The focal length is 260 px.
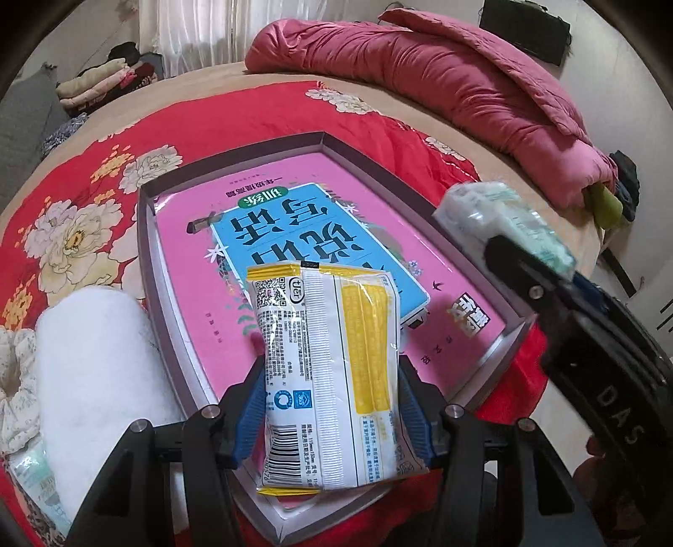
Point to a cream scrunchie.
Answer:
(12, 379)

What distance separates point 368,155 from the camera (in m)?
0.299

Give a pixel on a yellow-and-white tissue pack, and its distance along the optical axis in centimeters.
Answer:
(332,337), 11.0 centimeters

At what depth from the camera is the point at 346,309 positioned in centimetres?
11.5

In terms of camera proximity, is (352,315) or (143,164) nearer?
(352,315)

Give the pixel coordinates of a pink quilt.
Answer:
(463, 83)

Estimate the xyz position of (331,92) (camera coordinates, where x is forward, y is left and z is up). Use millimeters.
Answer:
(489, 6, 491)

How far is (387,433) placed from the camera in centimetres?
9.5

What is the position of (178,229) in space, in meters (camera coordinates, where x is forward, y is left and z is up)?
(0.197, 0.139, 0.058)

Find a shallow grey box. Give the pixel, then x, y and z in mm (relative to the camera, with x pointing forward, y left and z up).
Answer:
[236,155], at (240, 107, 151)

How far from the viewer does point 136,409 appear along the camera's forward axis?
7.3cm

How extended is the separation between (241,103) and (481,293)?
0.553m

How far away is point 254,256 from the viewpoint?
18.9 cm

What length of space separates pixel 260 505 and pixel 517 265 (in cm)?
16.1

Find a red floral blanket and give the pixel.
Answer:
(84, 202)

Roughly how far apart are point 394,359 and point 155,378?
0.368 ft

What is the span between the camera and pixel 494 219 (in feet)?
0.329

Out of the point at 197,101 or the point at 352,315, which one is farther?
the point at 197,101

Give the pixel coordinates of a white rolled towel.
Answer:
(92, 357)

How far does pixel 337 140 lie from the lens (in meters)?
0.265

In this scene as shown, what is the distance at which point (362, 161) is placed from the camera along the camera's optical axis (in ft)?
0.823

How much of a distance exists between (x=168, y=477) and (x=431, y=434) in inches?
3.50

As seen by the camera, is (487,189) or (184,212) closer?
(487,189)
